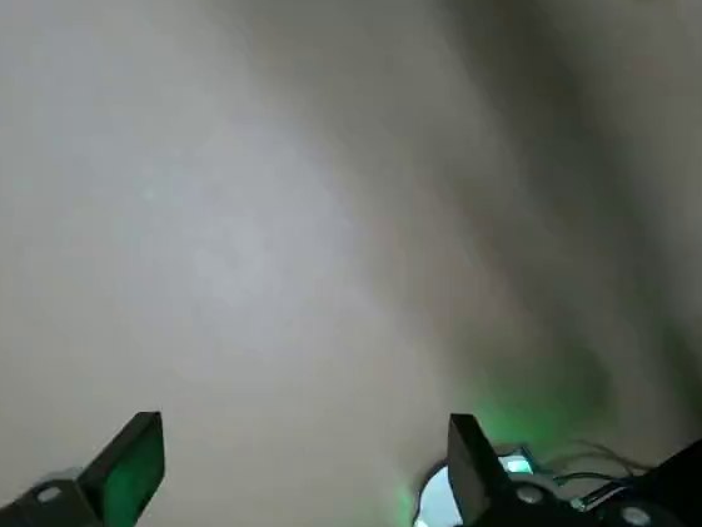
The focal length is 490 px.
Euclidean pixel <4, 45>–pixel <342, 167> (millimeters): 315
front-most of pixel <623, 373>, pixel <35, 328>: pixel <35, 328>
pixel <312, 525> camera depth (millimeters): 669
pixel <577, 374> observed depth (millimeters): 656
